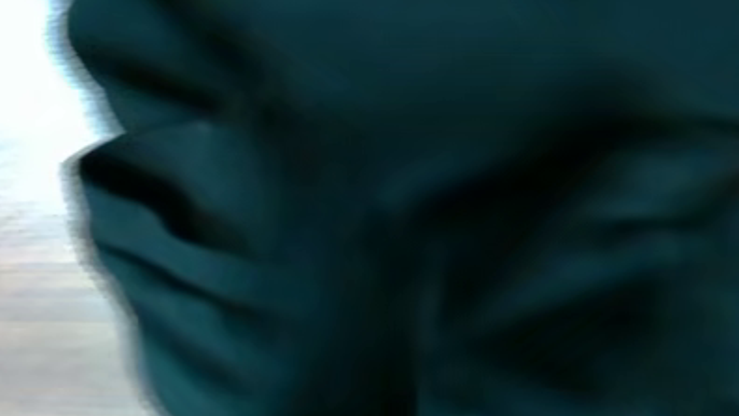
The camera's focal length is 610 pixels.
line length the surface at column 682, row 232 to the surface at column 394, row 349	9 cm
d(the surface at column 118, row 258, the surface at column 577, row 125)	16 cm
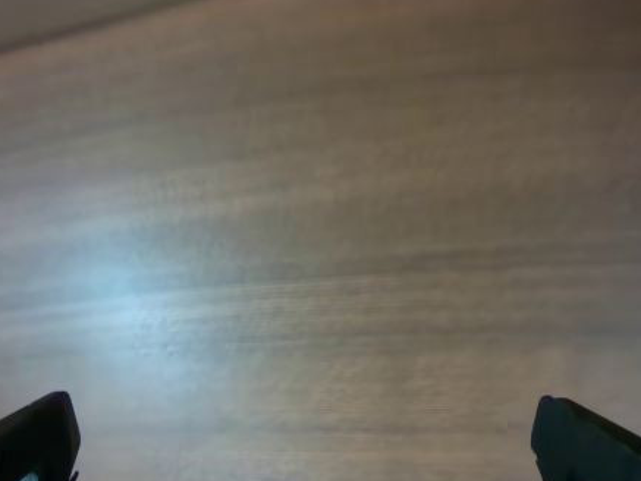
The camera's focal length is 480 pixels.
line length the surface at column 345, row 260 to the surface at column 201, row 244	11 cm
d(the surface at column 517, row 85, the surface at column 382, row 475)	27 cm
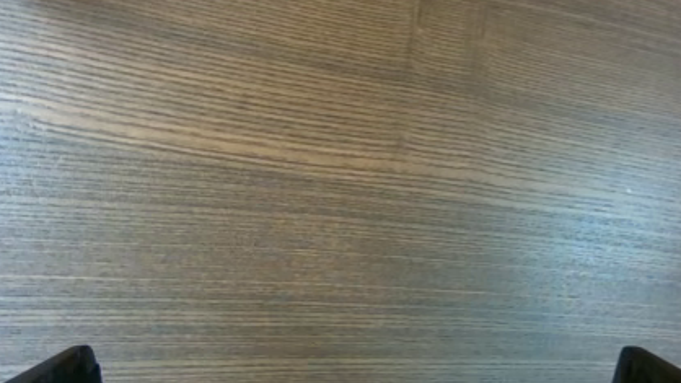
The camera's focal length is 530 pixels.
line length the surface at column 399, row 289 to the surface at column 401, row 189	5 cm
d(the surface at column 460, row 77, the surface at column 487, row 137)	3 cm
